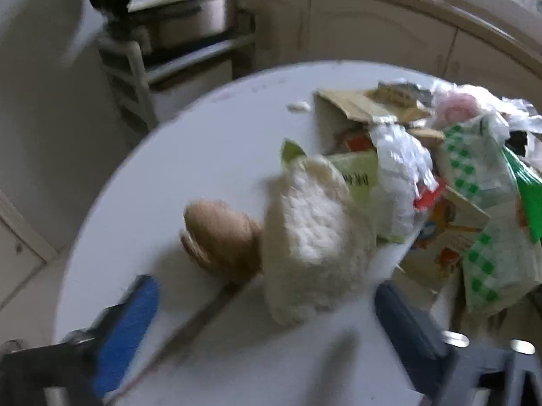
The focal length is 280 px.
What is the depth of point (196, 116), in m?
0.24
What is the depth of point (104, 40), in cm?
56.6
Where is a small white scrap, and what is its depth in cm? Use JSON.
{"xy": [317, 237], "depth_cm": 10.5}
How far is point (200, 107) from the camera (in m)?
0.25
